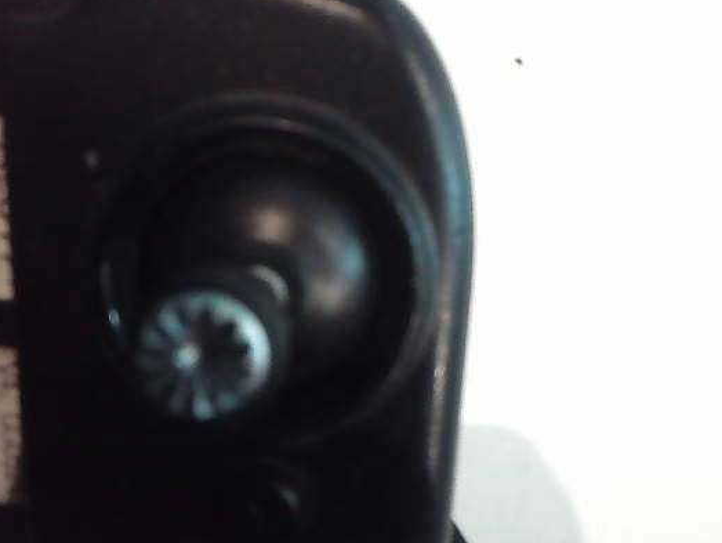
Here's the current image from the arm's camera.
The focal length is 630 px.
Operator: What's the distance between the point at (554, 213) and the point at (609, 58)? (in cm) Number only.
Robot: 2.3
Operator: The point at (347, 357) vs the point at (609, 58): is the first one nearer the camera?
Robot: Yes
Operator: Quick sanity check: the point at (296, 207) more than 4.3 cm out from the camera?
Robot: Yes
Operator: Work out how far the point at (554, 213) is from the camera's viewpoint. (in cm) Number only.
Robot: 9.6
